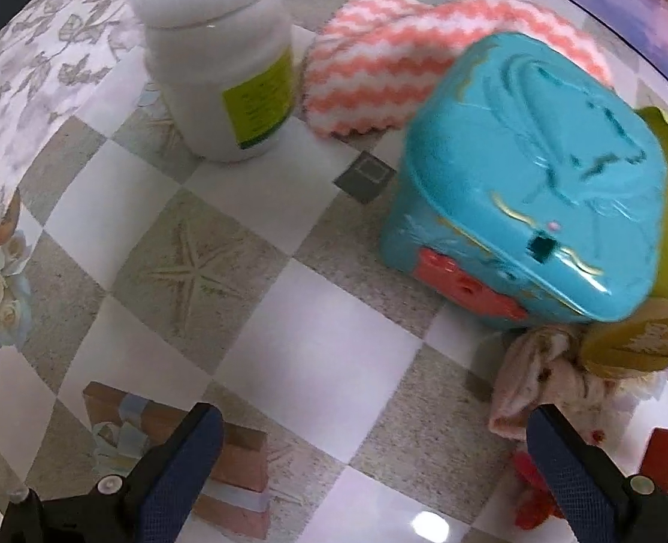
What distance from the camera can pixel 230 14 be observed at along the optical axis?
0.300 feet

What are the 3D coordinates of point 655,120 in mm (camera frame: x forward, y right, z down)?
(115, 150, -79)

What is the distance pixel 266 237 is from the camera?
162 mm

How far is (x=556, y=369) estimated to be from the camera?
0.124 meters

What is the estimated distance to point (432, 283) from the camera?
13.8cm

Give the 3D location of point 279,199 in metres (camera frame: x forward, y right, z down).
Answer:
(0.167, -0.025, -0.033)

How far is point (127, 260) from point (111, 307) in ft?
0.077

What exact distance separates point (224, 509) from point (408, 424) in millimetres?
91

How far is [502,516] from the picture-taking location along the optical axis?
131 mm

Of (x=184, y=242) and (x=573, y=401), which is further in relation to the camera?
(x=184, y=242)

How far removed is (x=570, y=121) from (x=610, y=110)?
2.2 centimetres

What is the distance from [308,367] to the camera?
0.486 feet

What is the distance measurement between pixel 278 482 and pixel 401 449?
0.054m

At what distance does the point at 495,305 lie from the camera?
0.117 metres

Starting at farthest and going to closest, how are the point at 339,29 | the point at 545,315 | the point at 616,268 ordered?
1. the point at 339,29
2. the point at 545,315
3. the point at 616,268

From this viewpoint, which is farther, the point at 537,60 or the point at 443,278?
the point at 443,278

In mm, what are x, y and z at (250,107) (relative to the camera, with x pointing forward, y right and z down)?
(132, -34, -65)

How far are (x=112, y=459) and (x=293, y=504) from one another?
0.089 metres

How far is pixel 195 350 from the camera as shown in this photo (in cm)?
14.8

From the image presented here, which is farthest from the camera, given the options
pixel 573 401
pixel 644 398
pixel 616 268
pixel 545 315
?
pixel 644 398

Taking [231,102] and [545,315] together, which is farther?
[231,102]

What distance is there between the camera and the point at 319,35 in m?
0.193
